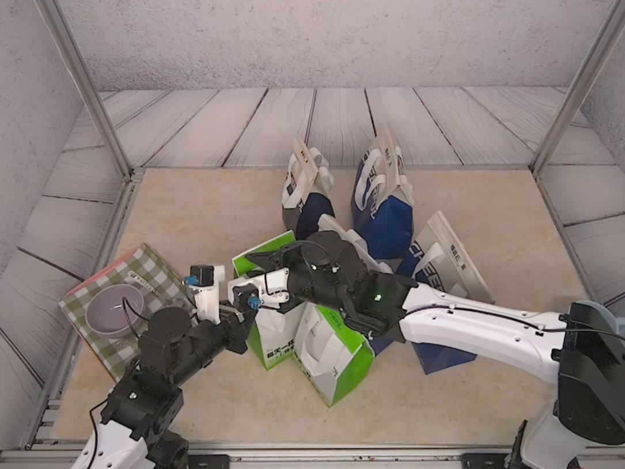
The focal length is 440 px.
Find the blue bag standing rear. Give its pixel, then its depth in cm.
(383, 216), 94.7 cm
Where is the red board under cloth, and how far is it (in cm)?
(139, 248), 105.3 cm
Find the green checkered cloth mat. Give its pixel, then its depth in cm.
(139, 268), 102.3 cm
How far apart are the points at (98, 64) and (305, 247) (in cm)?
75.9
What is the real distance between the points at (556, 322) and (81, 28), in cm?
104.0
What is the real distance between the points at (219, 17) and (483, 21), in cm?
57.4
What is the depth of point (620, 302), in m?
0.955
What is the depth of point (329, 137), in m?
1.198
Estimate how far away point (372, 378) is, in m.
0.860
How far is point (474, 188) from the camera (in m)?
1.203
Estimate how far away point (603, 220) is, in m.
1.007
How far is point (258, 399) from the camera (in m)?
0.836
